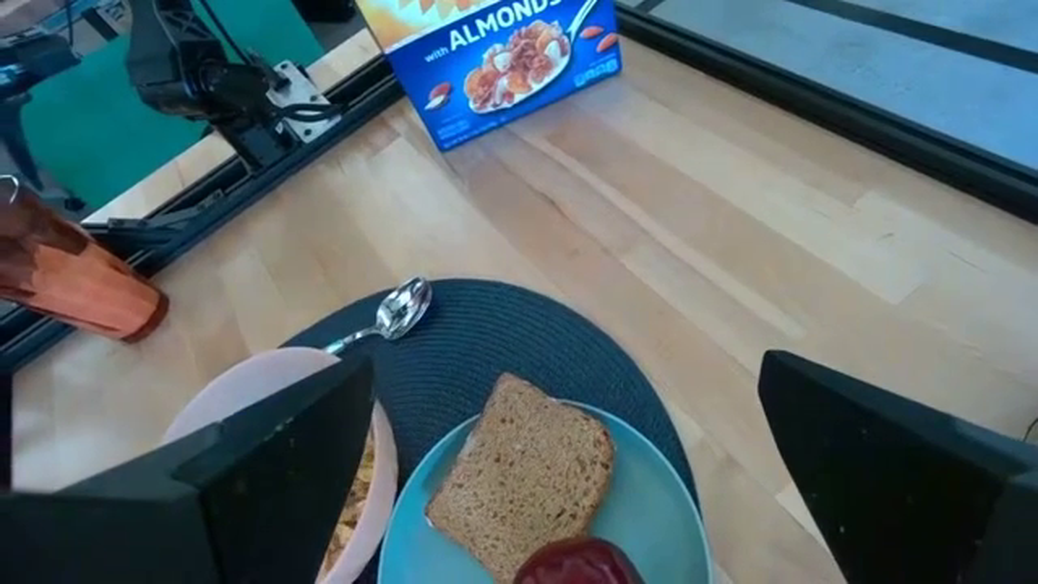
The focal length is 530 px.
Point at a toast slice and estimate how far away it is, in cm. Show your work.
Location: (521, 493)
Edge pixels: (461, 452), (589, 524)
Apparent span = √((589 − 461)² + (524 − 452)²) = 147 px
Actual span ≈ 8.7 cm
Distance = focal length × actual span / apparent span = 530 × 8.7 / 147 = 31.4 cm
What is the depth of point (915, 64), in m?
1.50
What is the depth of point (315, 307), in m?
0.47
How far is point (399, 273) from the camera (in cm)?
46.3
